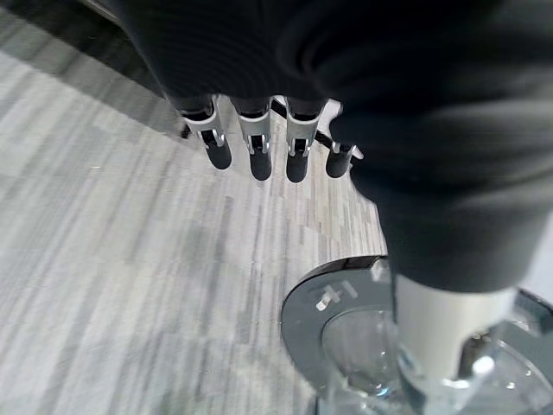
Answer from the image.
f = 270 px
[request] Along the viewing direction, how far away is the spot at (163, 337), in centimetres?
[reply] About 53.2 centimetres.
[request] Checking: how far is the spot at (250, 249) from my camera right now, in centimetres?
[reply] About 78.3 centimetres.
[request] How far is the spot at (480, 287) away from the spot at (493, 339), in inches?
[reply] About 0.9 inches.
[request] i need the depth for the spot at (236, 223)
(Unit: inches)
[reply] About 31.1 inches.
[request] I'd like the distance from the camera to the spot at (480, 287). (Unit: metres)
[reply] About 0.073 metres.
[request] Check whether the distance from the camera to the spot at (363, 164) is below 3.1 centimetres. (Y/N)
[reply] N.
